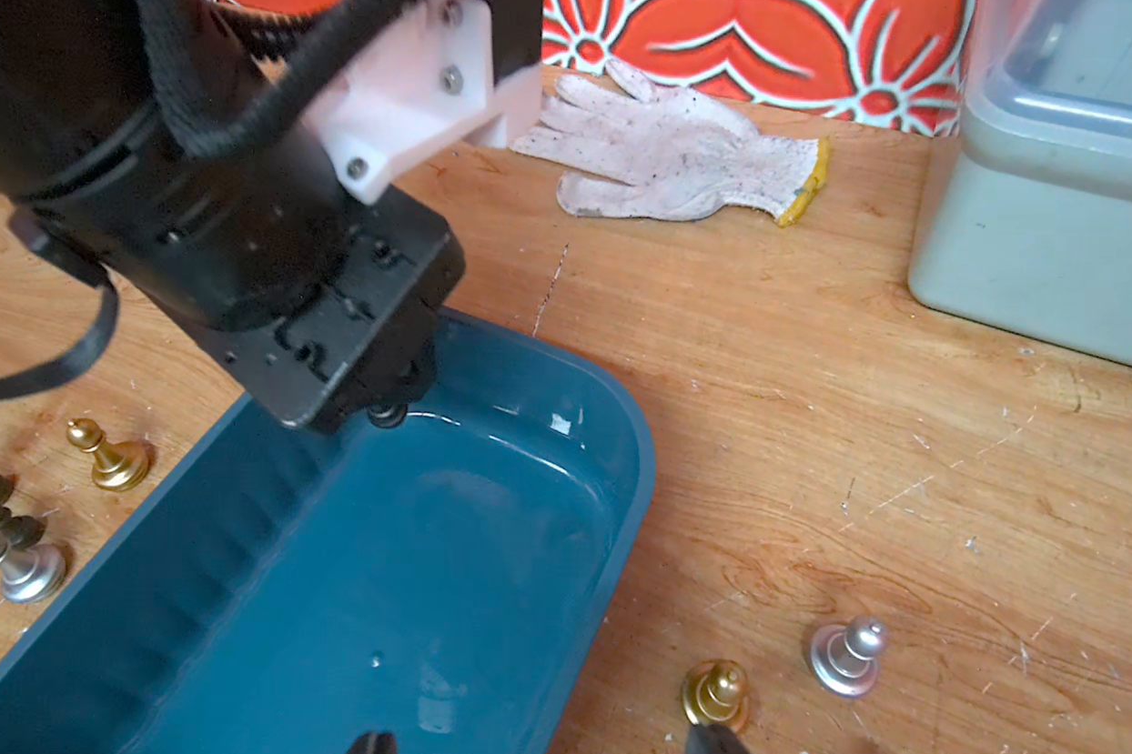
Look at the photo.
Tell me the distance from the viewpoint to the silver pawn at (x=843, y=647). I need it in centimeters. 23.1cm.
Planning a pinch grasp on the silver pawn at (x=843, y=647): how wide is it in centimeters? 2.6cm.
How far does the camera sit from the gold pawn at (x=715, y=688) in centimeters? 20.7cm.
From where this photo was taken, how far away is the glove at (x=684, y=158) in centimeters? 41.0cm.
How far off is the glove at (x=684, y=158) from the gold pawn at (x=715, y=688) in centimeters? 32.1cm.
